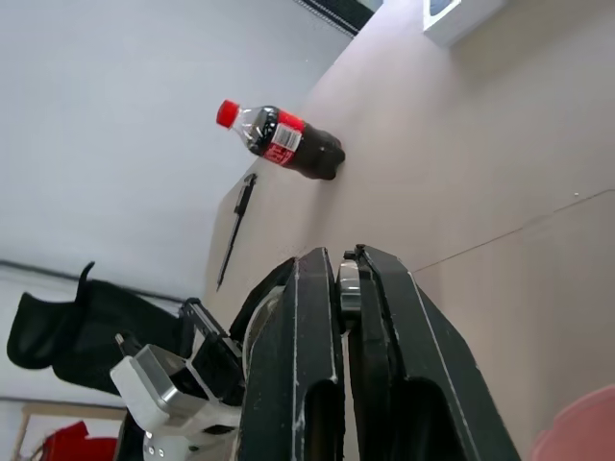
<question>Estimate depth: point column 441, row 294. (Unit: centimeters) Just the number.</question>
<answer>27.1</answer>
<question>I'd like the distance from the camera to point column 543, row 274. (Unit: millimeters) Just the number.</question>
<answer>212</answer>
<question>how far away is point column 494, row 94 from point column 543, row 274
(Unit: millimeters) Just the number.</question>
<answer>146</answer>
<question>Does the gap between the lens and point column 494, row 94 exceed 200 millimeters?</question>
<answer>yes</answer>
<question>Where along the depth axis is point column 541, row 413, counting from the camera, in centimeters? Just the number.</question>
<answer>18.9</answer>
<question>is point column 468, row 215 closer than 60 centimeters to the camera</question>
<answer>yes</answer>
